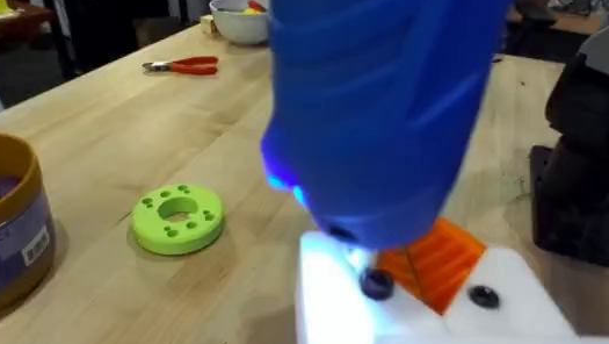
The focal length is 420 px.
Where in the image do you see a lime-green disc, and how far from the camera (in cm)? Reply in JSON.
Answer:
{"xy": [179, 216], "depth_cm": 41.9}

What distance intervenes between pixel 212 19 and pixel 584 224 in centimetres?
75.8

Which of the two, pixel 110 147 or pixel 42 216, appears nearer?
pixel 42 216

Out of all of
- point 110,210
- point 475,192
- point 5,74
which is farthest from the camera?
point 5,74

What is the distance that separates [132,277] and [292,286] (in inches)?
5.49

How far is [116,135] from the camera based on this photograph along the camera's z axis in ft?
1.811

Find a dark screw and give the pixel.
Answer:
[378,284]

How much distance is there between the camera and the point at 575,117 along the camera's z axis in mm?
392

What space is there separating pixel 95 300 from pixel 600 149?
44.9 cm

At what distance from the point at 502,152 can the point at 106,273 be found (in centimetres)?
49.3

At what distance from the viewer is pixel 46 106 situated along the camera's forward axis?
61.1 cm

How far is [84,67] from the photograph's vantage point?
248.6cm

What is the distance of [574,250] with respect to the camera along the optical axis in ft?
1.337

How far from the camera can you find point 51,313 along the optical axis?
1.057 feet

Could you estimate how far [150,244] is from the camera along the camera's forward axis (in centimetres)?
37.4

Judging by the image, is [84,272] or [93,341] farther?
[84,272]

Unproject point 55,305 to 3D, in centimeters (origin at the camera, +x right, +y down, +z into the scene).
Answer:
(-20.3, 10.8, 33.0)

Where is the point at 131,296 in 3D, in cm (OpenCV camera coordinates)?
(-14.4, 10.4, 34.1)

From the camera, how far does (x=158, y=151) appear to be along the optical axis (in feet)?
1.722
